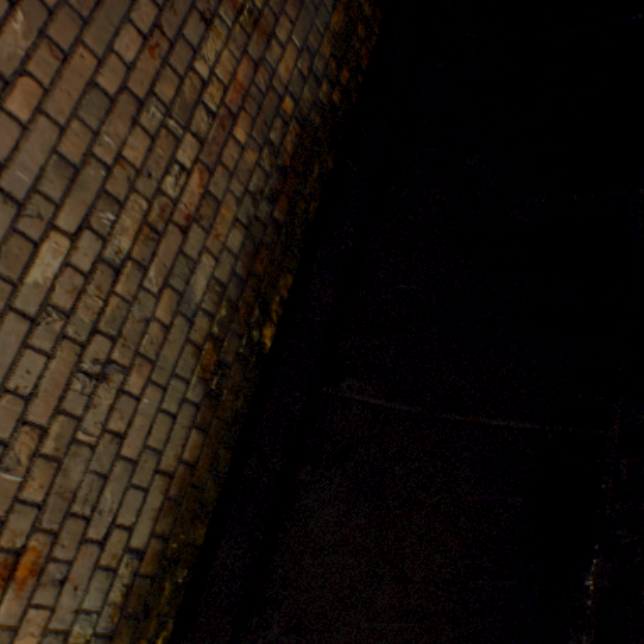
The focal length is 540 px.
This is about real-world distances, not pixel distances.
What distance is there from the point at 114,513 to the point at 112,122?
143 cm

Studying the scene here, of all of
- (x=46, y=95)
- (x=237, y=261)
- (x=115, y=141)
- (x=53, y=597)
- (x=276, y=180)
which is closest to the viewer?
(x=53, y=597)

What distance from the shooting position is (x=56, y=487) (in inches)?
72.6

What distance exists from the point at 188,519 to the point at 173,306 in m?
0.90

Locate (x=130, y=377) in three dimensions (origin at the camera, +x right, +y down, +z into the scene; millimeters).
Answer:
(-725, 231, 2097)

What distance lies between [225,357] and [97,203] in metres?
0.80

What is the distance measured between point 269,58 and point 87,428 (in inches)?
75.9

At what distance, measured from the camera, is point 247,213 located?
8.63 feet

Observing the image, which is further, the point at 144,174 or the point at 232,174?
the point at 232,174

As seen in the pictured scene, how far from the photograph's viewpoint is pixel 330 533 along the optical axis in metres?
2.36

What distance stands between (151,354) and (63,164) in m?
0.71

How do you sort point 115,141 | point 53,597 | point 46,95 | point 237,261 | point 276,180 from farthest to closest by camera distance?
point 276,180 > point 237,261 > point 115,141 > point 46,95 > point 53,597

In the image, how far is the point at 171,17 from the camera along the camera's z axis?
93.2 inches

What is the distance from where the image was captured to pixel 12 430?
1.76 metres

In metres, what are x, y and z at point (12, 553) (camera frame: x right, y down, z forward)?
(-1.00, 0.76, 1.72)

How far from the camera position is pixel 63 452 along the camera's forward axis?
187 centimetres

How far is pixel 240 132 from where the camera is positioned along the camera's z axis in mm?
2629

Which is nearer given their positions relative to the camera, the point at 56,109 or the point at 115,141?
the point at 56,109

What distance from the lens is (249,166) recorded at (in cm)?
266

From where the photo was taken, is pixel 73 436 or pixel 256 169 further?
pixel 256 169

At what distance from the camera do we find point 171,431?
2.22 meters

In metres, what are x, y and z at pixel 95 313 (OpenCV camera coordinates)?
(-0.81, -0.01, 2.01)

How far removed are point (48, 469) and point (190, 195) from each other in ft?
3.98
